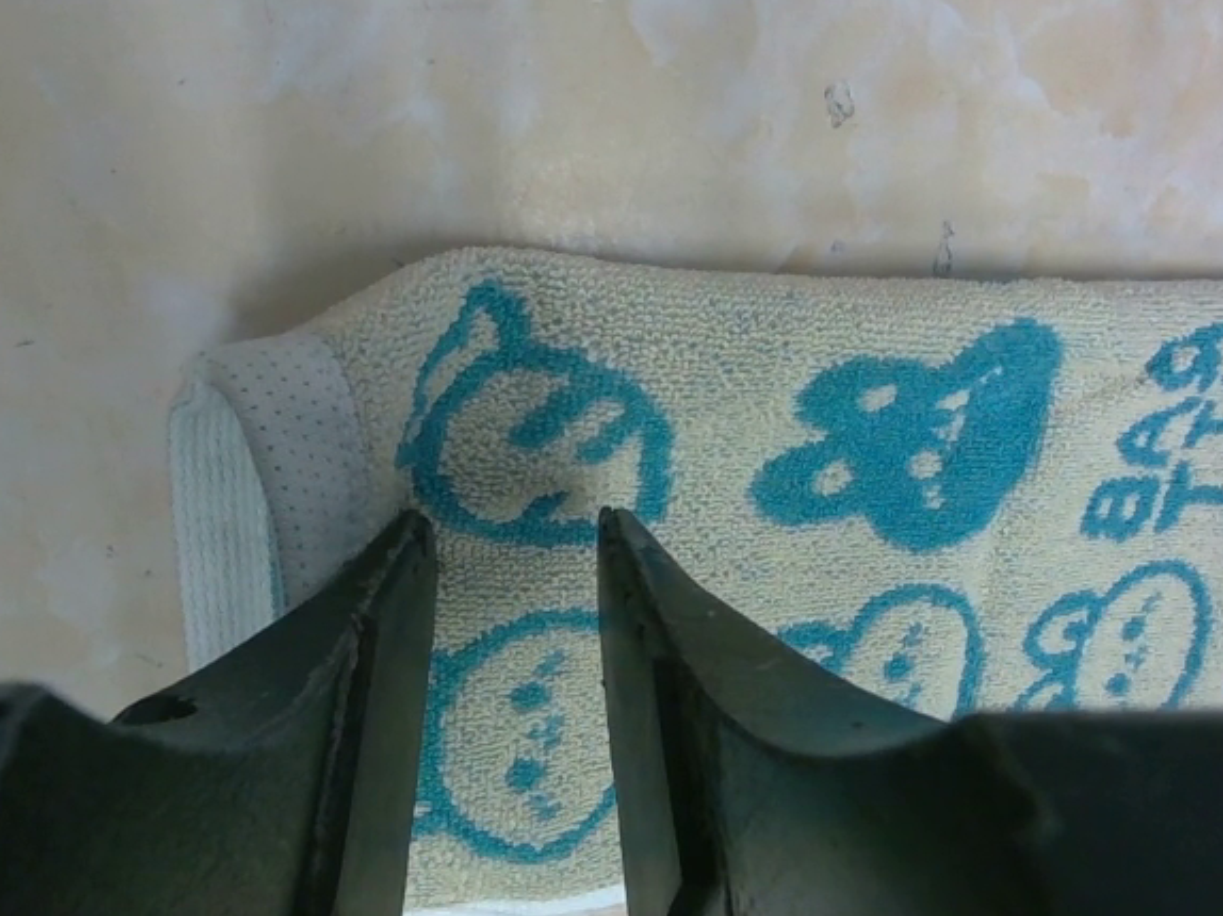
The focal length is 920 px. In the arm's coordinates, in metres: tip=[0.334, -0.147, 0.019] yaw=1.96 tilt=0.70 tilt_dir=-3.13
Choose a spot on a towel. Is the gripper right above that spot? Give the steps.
Towel: pixel (1032, 488)
Going straight down, the gripper lands at: (510, 531)
Error right in the image ≈ 0.113 m
Error up in the image ≈ -0.004 m
Image right, in the arm's axes = (cos(yaw), sin(yaw)) = (cos(1.96), sin(1.96)) = (-0.379, 0.925)
Image up, in the arm's axes = (-sin(yaw), cos(yaw)) = (-0.925, -0.379)
Move = error right × image right + error up × image up = 0.113 × (-0.379, 0.925) + (-0.004) × (-0.925, -0.379) = (-0.039, 0.106) m
New position = tip + move = (0.334, -0.147) + (-0.039, 0.106) = (0.295, -0.041) m
Length of the move = √((-0.039)² + 0.106²) = 0.113 m
Lined up (within 0.02 m)? 0.113 ≥ 0.02, so no
